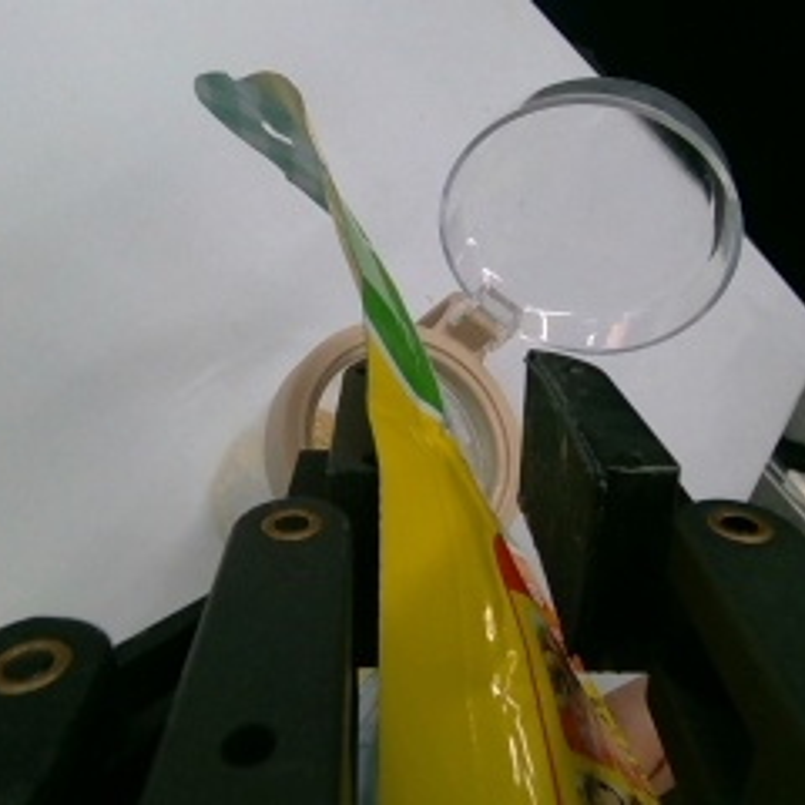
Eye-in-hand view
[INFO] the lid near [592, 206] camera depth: 19.6 centimeters
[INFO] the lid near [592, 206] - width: 7.9 centimeters
